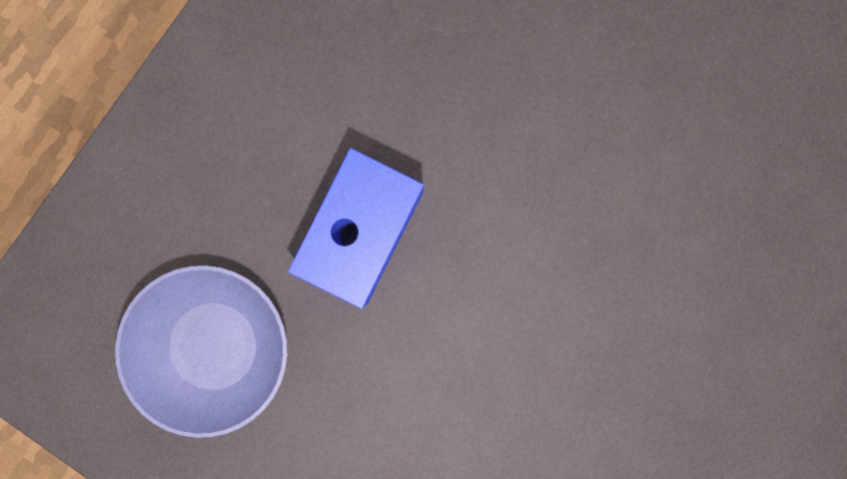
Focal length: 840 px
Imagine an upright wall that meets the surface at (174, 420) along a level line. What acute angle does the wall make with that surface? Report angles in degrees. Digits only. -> 25
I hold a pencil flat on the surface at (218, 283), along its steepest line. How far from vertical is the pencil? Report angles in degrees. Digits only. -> 36
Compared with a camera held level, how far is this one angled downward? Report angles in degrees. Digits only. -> 88
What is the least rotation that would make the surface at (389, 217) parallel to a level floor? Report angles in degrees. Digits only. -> 0
